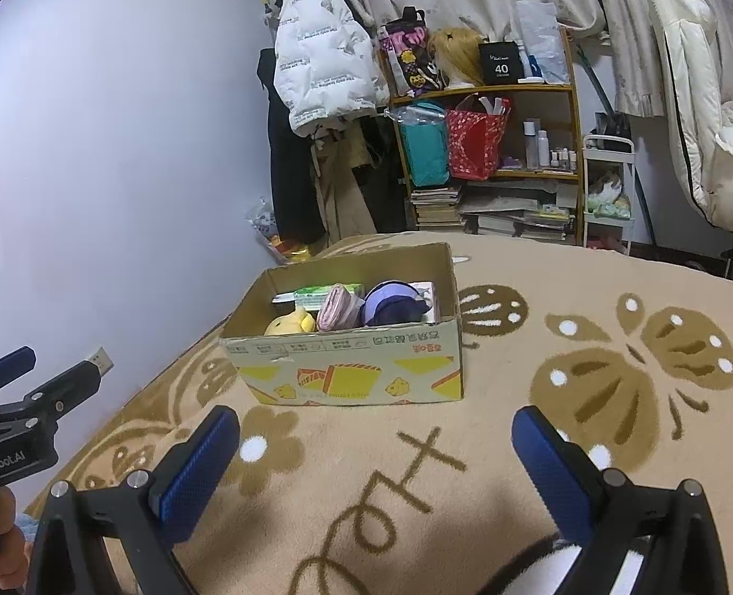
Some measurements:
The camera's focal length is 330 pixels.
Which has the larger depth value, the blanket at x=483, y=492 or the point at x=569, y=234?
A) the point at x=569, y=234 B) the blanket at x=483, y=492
A
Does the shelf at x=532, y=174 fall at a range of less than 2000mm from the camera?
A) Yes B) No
A
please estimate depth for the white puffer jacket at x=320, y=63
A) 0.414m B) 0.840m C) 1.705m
B
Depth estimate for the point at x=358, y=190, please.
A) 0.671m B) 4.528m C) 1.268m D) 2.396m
C
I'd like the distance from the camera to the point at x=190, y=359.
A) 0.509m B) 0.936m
A
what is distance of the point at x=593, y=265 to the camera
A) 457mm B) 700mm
A
